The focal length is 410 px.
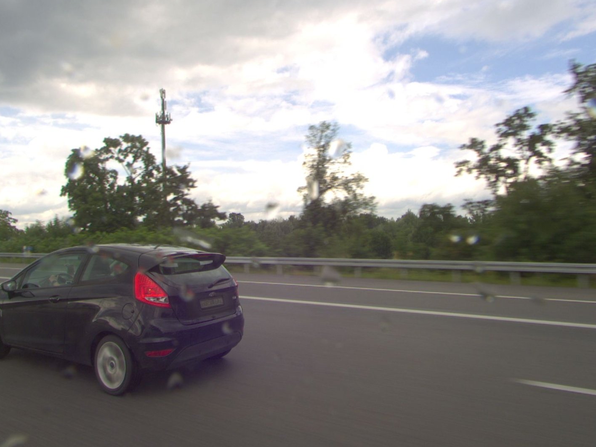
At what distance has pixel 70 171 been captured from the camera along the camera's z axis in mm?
38364

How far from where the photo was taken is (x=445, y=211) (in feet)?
111

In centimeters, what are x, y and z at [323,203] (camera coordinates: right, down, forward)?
(223, -168, 3776)

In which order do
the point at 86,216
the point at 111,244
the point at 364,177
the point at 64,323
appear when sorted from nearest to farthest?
the point at 64,323, the point at 111,244, the point at 86,216, the point at 364,177

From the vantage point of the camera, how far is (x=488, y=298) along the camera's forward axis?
11.1 meters

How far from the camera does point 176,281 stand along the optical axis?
4.31 m

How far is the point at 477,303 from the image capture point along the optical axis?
10.1 m

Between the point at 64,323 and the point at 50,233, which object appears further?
the point at 50,233

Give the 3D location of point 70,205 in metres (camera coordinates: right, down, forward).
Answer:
(-21.60, -1.69, 38.03)

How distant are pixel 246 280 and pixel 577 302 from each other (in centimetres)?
1016

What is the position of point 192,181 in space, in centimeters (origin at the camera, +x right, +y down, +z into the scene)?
(-967, -364, 3717)

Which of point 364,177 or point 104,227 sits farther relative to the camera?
point 364,177

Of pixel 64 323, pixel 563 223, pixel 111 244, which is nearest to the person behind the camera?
pixel 64 323

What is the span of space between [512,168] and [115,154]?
1461 inches

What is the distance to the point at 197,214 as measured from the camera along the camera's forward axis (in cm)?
3644

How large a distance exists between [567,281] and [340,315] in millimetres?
12495

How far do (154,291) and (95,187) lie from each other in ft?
119

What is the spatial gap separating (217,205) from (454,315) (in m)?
31.9

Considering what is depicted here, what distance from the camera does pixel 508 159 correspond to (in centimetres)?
3295

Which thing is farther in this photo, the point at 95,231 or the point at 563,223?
the point at 95,231

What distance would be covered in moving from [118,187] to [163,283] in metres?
43.9

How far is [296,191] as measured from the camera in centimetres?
4423

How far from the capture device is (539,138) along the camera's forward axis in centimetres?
3035
